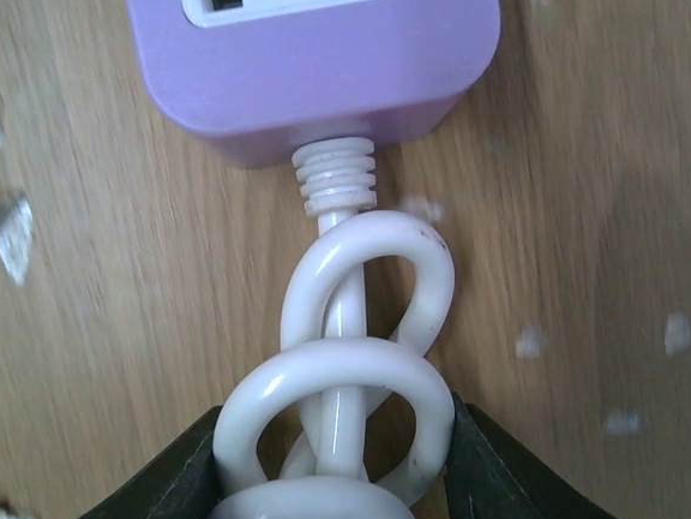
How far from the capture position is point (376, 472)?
0.323 feet

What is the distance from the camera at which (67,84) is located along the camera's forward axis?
0.090 meters

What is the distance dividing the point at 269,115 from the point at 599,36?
0.072 metres

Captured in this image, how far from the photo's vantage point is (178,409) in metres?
0.096

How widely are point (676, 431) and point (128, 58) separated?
0.446ft

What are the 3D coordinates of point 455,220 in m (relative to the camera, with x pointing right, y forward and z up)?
(0.022, 0.094, 0.008)

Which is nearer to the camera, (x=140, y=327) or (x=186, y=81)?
(x=186, y=81)

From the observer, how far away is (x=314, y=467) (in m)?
0.084

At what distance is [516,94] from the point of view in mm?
93

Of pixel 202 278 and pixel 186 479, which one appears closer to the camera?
pixel 186 479

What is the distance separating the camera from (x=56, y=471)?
0.096 metres

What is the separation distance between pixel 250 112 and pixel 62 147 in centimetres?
5.2

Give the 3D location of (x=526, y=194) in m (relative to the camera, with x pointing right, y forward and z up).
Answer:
(0.036, 0.094, 0.013)

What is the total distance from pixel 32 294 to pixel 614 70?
0.124 m

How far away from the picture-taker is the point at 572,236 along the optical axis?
0.095 meters

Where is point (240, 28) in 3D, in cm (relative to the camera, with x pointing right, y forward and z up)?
(-1.3, 6.0, 2.9)

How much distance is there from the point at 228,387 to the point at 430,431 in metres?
0.042

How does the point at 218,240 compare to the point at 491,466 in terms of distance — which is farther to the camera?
the point at 218,240

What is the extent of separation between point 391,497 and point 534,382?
0.042 metres

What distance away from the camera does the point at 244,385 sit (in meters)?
0.074

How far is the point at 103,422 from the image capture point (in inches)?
3.75
